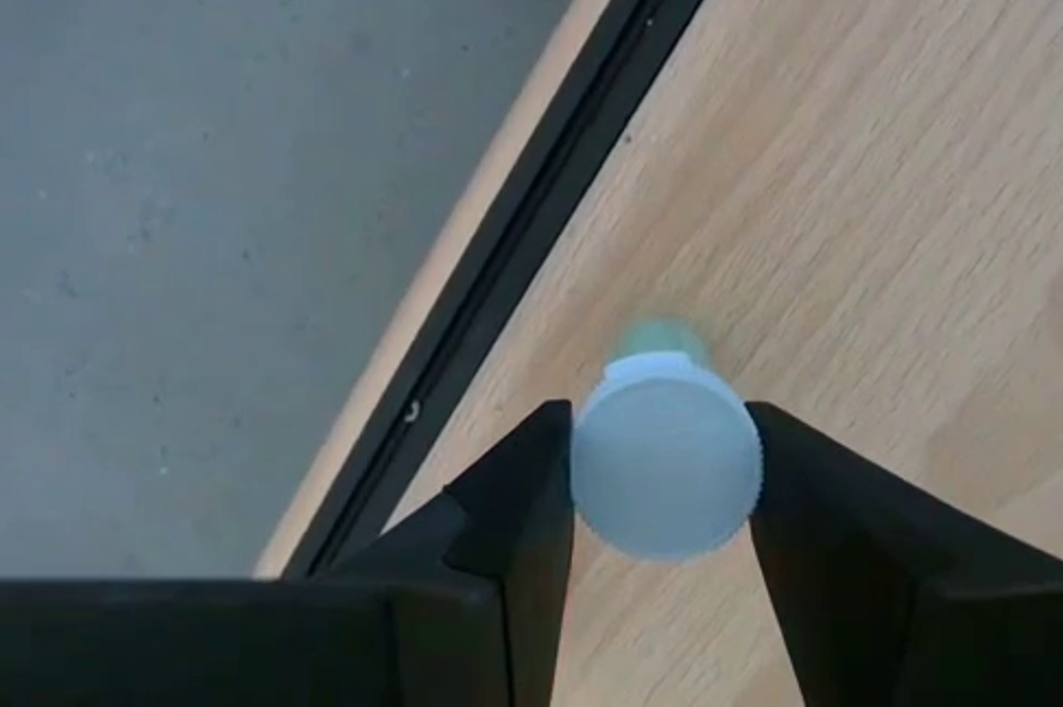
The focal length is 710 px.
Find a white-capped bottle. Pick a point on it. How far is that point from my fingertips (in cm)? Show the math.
Where the fingertips would meet: pixel (660, 444), depth ≈ 11.0 cm
White-capped bottle: pixel (664, 457), depth ≈ 9.3 cm
Forward = object depth − fingertip depth = 9.3 − 11.0 = -1.7 cm
Right of the fingertips ≈ -0.1 cm
Down from the fingertips ≈ -0.1 cm
Straight-line distance = √(forward² + right² + down²) = √((-1.7)² + (-0.1)² + (-0.1)²) = 1.7 cm
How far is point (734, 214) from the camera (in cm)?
15.1
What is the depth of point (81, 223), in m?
0.804
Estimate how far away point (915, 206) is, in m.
0.146
